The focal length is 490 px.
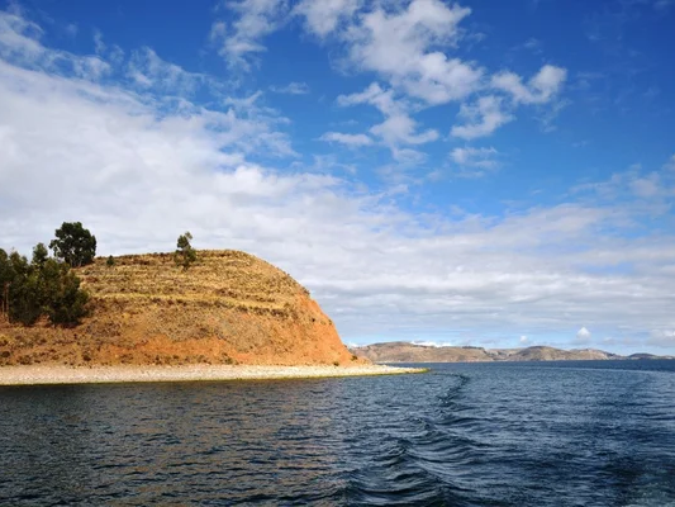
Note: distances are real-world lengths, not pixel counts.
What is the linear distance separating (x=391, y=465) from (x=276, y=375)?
2298 inches

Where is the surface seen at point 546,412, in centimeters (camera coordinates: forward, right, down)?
(4175, 1739, 1329)

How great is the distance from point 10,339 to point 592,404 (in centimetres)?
8112

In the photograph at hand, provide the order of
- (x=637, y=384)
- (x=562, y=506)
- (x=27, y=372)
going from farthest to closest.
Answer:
(x=637, y=384) > (x=27, y=372) > (x=562, y=506)

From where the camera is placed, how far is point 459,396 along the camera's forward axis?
58.0 meters

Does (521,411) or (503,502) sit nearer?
(503,502)

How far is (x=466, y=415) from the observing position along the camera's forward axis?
40826 millimetres

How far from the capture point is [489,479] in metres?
20.3

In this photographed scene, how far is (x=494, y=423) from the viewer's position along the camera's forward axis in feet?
117

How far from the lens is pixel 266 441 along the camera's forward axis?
27.1 metres

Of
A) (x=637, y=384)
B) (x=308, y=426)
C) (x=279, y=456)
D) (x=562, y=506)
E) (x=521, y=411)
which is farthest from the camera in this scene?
(x=637, y=384)

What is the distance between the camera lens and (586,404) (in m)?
47.5

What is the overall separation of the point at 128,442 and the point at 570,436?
83.3ft

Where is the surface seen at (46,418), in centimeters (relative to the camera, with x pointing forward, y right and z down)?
(3328, -1998, 1135)

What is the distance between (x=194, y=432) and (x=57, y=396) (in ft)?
86.9

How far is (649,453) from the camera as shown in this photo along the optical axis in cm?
2492

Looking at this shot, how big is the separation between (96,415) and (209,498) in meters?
22.5

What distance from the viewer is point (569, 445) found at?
27.2 m

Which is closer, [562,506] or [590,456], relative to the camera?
[562,506]

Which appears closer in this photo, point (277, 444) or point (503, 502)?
point (503, 502)

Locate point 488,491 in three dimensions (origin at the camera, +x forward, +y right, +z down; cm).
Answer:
(1867, 563, 890)

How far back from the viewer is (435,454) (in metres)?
25.5

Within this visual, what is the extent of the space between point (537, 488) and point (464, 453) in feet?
22.7
